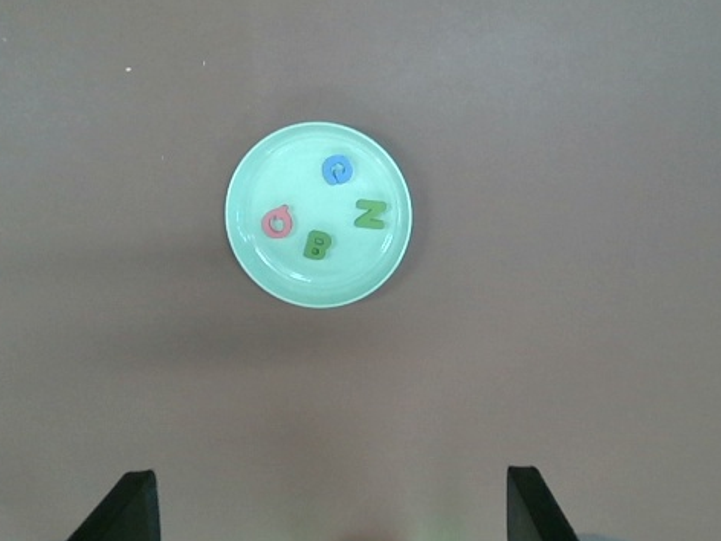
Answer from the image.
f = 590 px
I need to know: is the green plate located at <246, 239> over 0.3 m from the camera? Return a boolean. true
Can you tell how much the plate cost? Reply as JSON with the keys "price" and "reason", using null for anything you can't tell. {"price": null, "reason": "The photo doesn't show what the plate cost, so I can't tell."}
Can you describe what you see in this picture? A small round plate holding four colourful letter shapes sits on a plain brownish-grey surface, with two dark gripper fingers showing at the bottom edge.
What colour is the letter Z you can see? The letter Z is green.
